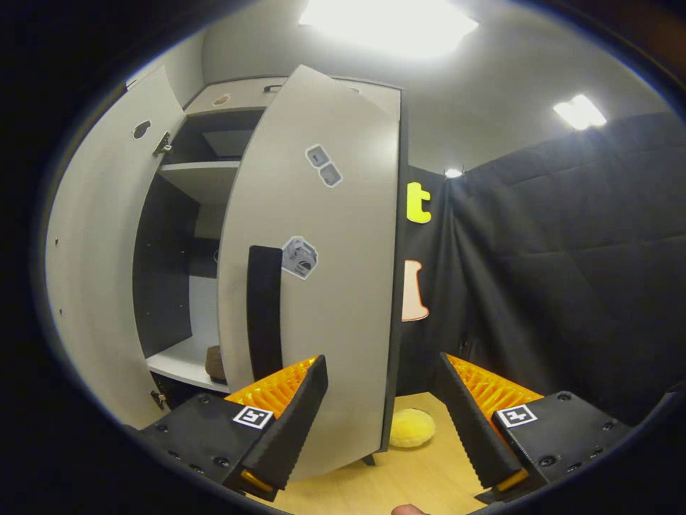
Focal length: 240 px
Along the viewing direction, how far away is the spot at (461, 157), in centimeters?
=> The camera is 121.9 centimeters from the spot at (461, 157).
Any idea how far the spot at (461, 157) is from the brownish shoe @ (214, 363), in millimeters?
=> Around 1646 millimeters.
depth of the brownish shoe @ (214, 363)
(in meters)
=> Estimated at 0.315 meters.
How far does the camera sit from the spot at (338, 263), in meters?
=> 0.251 meters from the camera.
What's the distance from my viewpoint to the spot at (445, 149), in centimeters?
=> The depth is 119.4 centimeters.
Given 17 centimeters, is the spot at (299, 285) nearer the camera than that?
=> no
